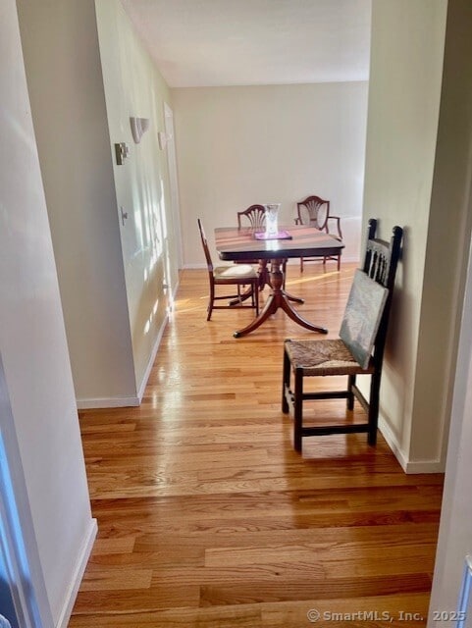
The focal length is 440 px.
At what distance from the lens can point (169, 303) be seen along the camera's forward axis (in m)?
4.42

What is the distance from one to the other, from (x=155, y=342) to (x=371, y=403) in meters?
1.87

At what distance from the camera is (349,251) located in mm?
6461

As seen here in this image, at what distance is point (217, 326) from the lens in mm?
4020

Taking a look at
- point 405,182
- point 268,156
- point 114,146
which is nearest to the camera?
point 405,182

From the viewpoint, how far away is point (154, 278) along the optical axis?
363 centimetres

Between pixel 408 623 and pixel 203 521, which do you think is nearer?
pixel 408 623

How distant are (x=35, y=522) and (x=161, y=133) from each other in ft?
13.0

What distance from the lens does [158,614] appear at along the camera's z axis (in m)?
1.41

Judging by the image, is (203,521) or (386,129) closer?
(203,521)

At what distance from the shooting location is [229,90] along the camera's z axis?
227 inches

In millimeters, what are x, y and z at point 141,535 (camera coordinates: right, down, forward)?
(-364, 856, 1713)

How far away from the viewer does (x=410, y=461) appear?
2.01 m

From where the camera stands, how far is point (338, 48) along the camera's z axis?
13.0ft

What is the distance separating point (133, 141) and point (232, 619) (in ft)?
8.94

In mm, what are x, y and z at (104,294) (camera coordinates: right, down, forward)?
(-749, -109, 2521)

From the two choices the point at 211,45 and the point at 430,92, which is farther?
the point at 211,45

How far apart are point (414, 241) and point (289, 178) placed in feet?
14.9

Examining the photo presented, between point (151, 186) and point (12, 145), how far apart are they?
2.64 meters

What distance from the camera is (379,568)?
1.54 meters

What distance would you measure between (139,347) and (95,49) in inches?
65.7

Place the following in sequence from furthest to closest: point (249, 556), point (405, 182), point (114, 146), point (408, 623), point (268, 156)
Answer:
point (268, 156), point (114, 146), point (405, 182), point (249, 556), point (408, 623)

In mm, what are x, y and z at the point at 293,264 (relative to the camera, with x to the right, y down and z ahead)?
(838, -717, 6406)
